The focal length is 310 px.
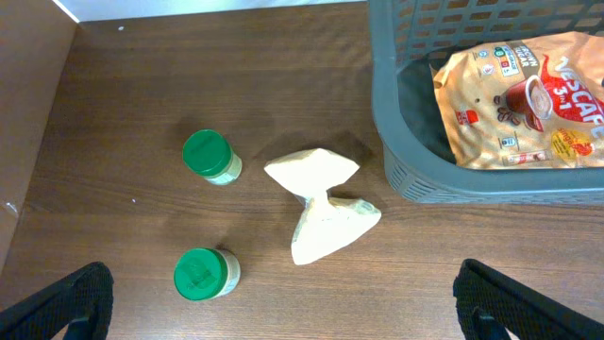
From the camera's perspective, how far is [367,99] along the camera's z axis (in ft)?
1.734

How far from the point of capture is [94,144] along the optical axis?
57.2 cm

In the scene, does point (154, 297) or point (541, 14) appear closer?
point (541, 14)

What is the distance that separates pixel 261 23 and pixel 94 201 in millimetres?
456

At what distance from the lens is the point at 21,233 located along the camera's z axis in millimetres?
538

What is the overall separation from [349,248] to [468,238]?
0.173 metres

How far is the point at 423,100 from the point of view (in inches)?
19.29

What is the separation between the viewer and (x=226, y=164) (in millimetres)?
452

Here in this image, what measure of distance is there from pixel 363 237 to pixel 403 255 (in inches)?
2.44

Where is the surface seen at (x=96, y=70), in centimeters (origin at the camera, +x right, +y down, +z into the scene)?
(-42.6, -20.7, 62.5)

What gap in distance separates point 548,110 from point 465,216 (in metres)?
0.174

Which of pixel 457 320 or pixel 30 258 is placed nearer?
pixel 457 320

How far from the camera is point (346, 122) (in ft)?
1.710

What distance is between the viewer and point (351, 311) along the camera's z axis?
0.435 meters

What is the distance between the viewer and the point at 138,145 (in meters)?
0.559

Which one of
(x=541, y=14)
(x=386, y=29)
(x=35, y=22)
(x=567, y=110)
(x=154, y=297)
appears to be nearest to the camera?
(x=386, y=29)

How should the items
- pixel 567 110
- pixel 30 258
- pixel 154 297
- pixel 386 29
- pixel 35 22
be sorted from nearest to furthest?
pixel 386 29 < pixel 567 110 < pixel 154 297 < pixel 30 258 < pixel 35 22

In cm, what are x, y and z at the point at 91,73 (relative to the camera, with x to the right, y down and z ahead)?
(-43.8, -20.1, 62.5)

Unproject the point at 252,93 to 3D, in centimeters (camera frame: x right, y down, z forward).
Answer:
(-9.4, -14.0, 56.1)

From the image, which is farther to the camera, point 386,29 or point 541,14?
point 541,14

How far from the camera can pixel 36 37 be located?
0.578 meters

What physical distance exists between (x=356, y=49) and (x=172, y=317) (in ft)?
1.787

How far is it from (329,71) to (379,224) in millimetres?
284
